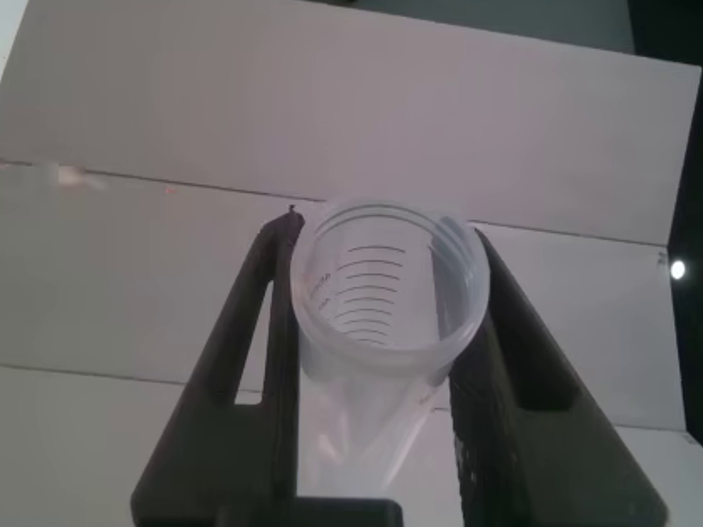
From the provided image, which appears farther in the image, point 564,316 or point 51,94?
point 564,316

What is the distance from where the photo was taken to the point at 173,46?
108.6 cm

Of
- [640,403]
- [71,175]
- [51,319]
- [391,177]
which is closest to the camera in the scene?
[51,319]

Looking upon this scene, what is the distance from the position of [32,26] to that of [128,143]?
287mm

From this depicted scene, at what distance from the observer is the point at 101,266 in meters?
1.020

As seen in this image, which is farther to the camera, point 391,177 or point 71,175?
point 391,177

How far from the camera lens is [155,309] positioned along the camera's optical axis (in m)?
1.016

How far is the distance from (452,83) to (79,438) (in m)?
1.000

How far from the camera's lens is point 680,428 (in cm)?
132.1

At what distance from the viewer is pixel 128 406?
0.914 metres

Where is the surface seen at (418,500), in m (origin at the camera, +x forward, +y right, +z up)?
(0.881, 0.106, -0.381)

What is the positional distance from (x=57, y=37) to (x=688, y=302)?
321.4cm

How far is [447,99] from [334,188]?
0.316 meters

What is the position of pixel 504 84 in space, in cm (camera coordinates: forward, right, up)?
(122.2, 33.7, 39.6)

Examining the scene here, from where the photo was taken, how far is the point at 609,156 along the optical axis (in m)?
1.303

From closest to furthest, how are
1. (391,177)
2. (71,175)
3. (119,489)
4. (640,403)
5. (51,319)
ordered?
(119,489) → (51,319) → (71,175) → (391,177) → (640,403)

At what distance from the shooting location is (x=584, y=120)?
1.274 metres

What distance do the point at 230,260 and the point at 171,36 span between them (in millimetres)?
475

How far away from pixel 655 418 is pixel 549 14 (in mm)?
2845

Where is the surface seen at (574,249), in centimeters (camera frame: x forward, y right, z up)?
(135.5, 54.2, 3.5)

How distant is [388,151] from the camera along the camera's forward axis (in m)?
1.198

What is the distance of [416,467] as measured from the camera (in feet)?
3.103

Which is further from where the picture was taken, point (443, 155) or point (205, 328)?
point (443, 155)
